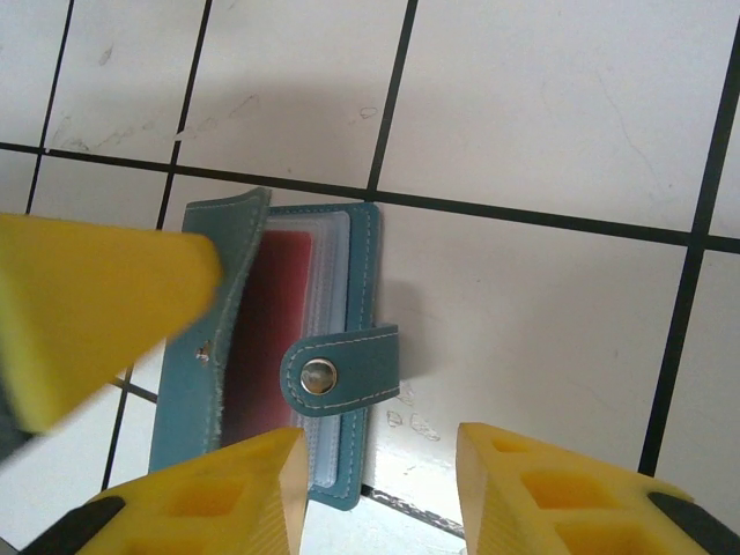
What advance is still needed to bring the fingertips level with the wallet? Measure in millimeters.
33
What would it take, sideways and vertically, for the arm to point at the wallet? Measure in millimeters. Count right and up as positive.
(-24, 2)
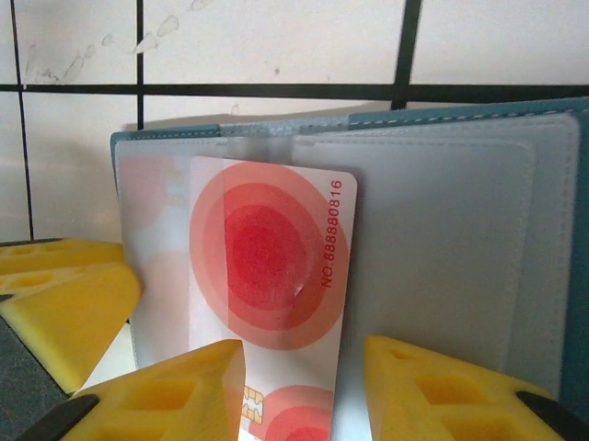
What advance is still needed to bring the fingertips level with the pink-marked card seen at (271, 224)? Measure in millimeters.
17
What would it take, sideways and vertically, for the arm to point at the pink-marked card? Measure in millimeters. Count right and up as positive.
(-8, 30)
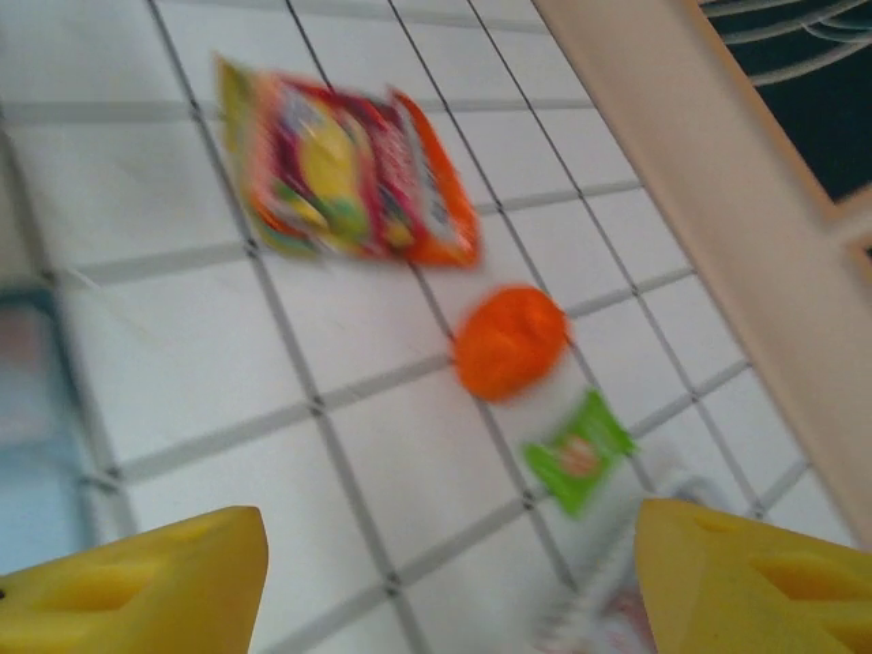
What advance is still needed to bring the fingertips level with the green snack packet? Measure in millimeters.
197
